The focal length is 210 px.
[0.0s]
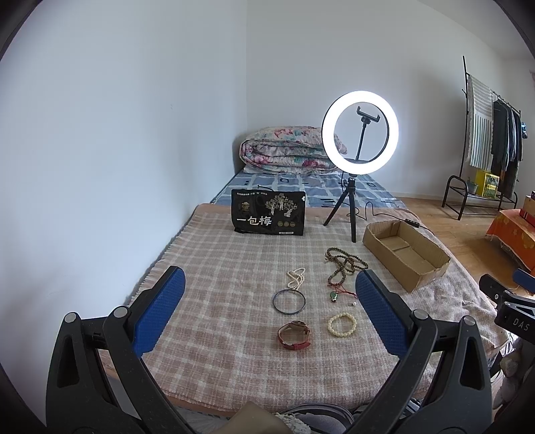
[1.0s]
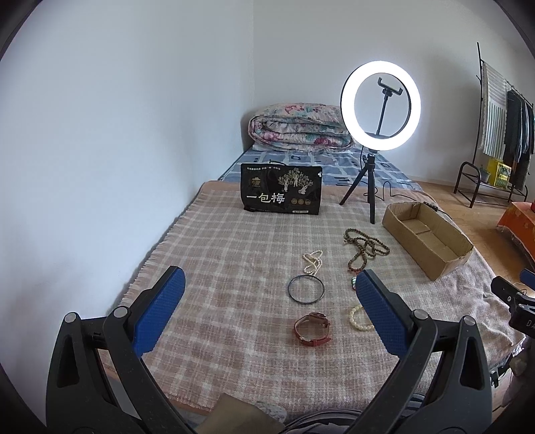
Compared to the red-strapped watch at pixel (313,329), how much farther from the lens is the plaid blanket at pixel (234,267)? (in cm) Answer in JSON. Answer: {"result_cm": 12.8}
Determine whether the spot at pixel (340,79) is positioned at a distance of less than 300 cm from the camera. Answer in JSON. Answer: {"result": true}
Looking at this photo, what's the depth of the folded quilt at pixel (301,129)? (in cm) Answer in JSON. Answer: {"result_cm": 126.4}
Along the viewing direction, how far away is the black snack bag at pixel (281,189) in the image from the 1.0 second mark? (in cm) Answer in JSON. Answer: {"result_cm": 59.4}
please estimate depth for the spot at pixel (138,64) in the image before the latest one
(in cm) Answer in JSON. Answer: {"result_cm": 34.9}
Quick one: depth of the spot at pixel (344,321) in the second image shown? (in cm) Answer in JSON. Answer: {"result_cm": 30.1}
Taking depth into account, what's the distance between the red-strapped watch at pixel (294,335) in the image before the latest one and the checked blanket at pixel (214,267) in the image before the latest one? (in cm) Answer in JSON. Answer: {"result_cm": 27.3}
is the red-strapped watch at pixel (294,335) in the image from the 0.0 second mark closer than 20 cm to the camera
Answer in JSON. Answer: {"result": false}
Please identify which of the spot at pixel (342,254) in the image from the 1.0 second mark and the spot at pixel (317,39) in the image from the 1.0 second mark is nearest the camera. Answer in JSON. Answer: {"result": "spot at pixel (342,254) in the image from the 1.0 second mark"}
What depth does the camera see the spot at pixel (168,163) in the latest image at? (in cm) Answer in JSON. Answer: {"result_cm": 53.5}
